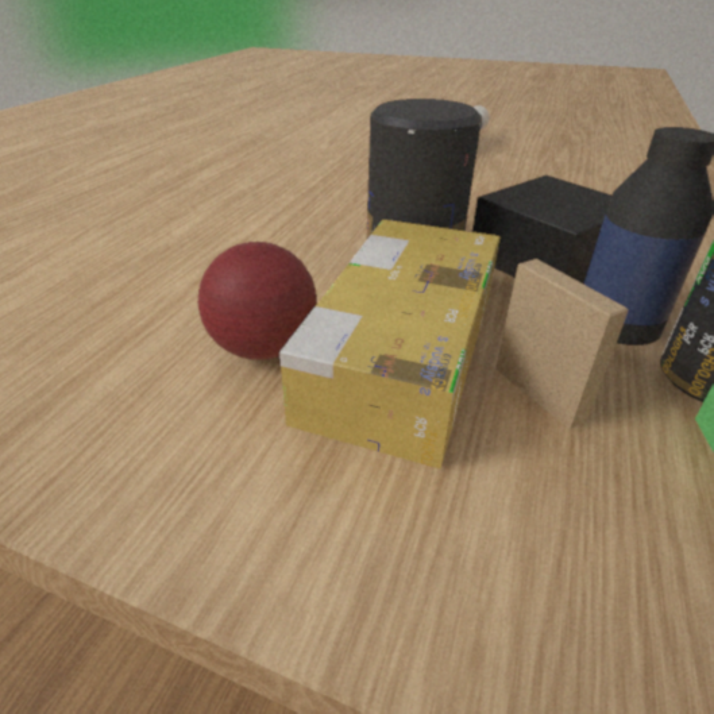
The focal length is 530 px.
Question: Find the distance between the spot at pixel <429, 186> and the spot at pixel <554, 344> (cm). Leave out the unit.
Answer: 14

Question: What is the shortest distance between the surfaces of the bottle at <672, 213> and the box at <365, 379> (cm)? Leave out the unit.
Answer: 6

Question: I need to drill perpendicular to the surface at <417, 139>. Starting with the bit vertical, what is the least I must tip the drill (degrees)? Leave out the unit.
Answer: 90

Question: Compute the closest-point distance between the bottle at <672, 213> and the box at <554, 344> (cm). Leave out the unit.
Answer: 7

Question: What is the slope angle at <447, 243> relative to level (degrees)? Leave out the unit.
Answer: 0

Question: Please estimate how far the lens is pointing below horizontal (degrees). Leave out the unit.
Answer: 38

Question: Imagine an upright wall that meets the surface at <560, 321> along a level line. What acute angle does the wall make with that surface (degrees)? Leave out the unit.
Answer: 0

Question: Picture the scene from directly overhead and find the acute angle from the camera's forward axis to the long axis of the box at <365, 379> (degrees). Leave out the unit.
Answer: 18

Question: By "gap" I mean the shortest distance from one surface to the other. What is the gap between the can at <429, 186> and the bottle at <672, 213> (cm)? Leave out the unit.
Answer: 9

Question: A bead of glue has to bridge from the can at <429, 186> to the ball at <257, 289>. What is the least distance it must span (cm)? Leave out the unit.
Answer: 9

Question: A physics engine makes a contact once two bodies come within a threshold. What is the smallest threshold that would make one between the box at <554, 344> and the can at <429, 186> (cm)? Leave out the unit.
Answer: 10

